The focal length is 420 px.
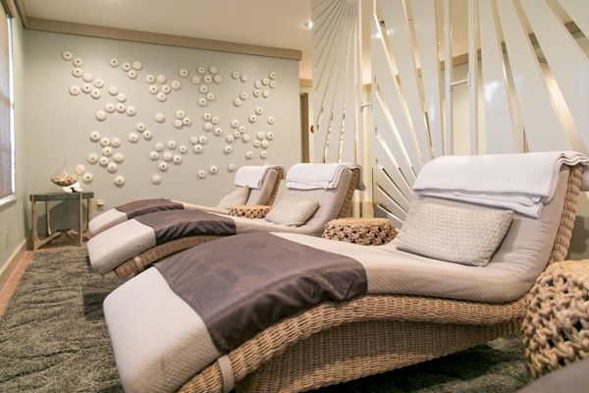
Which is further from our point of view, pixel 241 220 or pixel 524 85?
pixel 241 220

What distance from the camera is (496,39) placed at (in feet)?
7.37

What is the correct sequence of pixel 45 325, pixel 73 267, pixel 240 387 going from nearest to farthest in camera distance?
pixel 240 387, pixel 45 325, pixel 73 267

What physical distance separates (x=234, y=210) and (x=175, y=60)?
2832 millimetres

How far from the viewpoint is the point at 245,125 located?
235 inches

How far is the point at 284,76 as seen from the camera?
6215mm

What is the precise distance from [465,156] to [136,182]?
14.0 feet

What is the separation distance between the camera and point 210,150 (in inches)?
226

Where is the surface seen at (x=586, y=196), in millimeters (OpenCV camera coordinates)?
(1352, -2, 1945)

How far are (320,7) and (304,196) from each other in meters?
1.97

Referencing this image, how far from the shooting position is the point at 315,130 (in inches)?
163

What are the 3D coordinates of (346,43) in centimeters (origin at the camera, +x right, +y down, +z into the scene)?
(44, -132, 363)

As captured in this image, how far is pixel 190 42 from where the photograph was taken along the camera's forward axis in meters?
5.59

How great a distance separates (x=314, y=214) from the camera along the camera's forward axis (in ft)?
10.2

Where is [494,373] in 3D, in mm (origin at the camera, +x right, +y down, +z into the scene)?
(712, 632, 1499)

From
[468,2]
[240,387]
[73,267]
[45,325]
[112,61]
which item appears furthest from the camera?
[112,61]

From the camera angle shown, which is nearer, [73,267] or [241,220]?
[241,220]

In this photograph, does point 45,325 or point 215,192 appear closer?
point 45,325

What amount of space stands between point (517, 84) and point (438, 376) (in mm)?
1489

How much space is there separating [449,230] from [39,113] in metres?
4.81

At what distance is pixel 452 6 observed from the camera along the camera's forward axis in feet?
14.7

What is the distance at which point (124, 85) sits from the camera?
17.2ft

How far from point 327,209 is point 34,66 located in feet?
13.1
